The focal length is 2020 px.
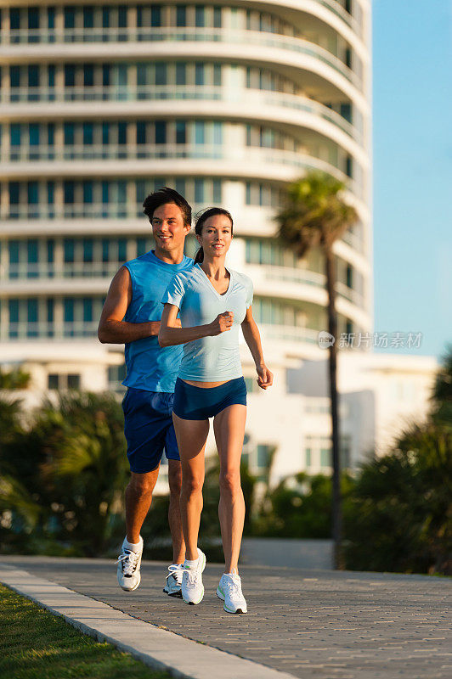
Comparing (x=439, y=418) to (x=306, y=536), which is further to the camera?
(x=306, y=536)

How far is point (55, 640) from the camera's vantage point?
9.82 metres

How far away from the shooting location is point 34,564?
19.7 metres

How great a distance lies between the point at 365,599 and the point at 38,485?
24049mm

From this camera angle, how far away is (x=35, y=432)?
37999mm

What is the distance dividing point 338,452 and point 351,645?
183 ft

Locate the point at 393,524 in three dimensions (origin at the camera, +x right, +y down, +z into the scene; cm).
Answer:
(258, 285, 3104)

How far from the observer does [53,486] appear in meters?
35.4

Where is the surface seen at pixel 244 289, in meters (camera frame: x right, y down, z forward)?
(0.11, -0.30, 12.04)

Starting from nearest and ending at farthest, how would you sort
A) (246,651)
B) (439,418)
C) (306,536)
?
(246,651)
(439,418)
(306,536)

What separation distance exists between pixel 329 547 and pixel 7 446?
18.9 meters

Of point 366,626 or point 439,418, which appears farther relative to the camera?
point 439,418

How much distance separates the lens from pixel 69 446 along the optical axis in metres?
35.2

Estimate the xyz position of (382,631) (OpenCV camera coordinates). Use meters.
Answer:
(0.76, 1.41, 9.77)

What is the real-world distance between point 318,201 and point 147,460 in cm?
5709

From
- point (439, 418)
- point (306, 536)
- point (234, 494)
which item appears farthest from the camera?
point (306, 536)

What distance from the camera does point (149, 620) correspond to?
10551 mm

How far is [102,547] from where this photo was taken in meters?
34.3

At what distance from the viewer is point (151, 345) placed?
13098 mm

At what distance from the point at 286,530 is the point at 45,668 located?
5949cm

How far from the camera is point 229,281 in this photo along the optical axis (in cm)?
1205

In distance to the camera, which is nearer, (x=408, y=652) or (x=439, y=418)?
(x=408, y=652)

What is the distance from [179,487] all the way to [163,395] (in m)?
0.63
